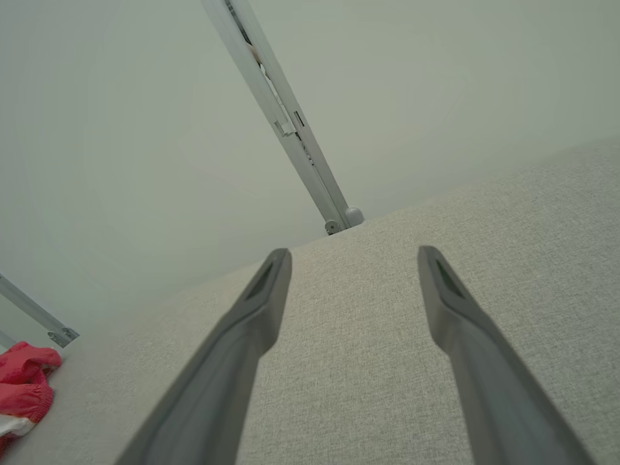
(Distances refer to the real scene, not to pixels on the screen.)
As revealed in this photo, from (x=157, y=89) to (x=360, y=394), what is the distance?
2.286 feet

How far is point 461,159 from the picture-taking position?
68.1 cm

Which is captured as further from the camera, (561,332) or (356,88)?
(356,88)

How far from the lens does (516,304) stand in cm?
23.9

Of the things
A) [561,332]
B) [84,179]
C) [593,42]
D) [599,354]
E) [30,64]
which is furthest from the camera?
[84,179]

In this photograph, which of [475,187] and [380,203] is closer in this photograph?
[475,187]

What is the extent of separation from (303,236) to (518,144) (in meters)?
0.54

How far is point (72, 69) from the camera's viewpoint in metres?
0.68

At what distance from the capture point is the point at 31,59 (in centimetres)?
67.5

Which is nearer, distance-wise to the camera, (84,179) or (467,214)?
(467,214)

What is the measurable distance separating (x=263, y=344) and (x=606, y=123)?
85.2 cm

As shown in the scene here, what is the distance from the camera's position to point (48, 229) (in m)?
0.91

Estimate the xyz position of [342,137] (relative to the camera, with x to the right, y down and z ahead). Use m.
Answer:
(0.073, -0.206, 0.694)

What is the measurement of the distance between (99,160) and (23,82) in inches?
8.02

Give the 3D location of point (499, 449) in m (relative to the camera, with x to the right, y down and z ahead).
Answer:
(0.034, 0.039, 0.053)

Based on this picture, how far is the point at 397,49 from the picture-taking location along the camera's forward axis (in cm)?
58.8

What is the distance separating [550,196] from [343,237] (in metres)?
0.26

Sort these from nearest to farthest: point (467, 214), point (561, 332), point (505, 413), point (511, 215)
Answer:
point (505, 413)
point (561, 332)
point (511, 215)
point (467, 214)

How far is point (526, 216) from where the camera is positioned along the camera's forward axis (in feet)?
1.02

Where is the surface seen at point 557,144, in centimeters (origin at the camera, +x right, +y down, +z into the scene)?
(53.4, -19.1, 63.1)

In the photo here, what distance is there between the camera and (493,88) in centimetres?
59.6

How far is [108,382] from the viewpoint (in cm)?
43.8

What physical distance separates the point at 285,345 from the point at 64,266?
93.3cm
